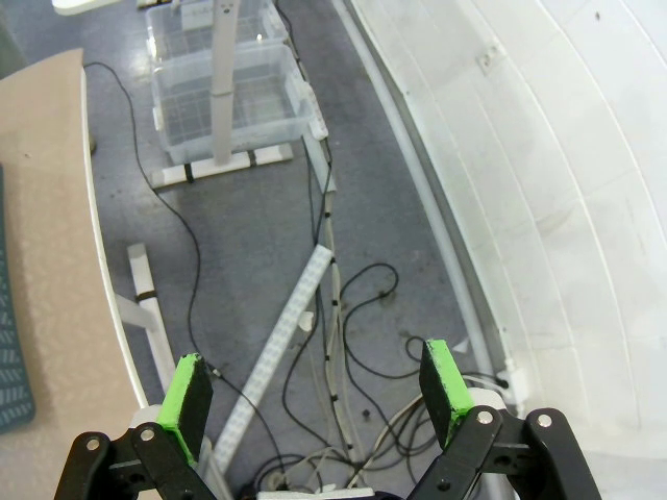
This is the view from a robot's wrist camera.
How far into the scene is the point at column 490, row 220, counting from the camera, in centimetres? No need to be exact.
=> ~118 cm
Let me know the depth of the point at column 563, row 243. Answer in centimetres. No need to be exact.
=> ~92 cm
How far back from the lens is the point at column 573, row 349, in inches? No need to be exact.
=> ~37 in
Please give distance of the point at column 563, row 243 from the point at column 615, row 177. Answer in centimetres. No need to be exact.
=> ~26 cm
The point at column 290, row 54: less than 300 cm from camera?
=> yes
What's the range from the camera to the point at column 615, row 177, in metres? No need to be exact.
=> ~0.71 m
